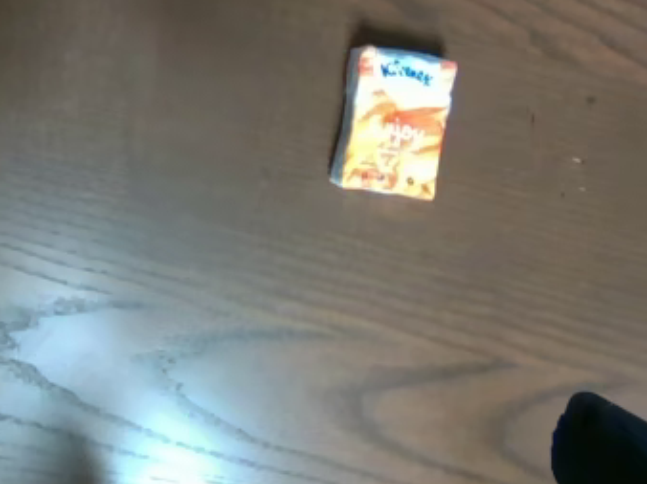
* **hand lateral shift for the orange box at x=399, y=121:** 7 cm to the right
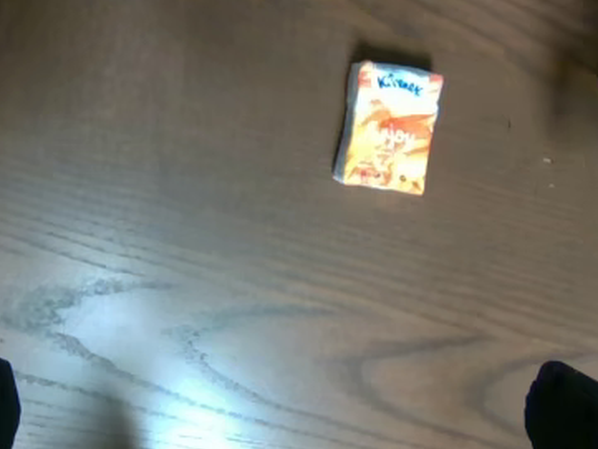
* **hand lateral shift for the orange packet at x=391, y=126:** 7 cm to the right
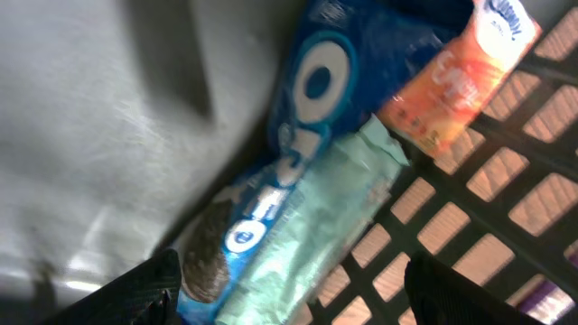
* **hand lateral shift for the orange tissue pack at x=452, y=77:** 7 cm to the right
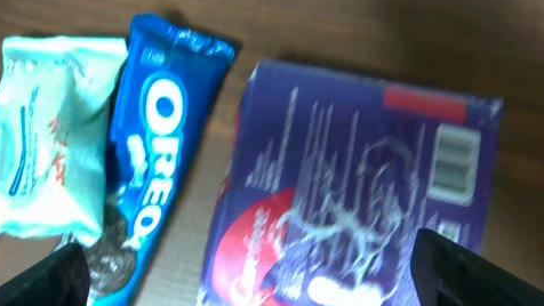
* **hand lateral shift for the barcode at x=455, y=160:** 9 cm to the right
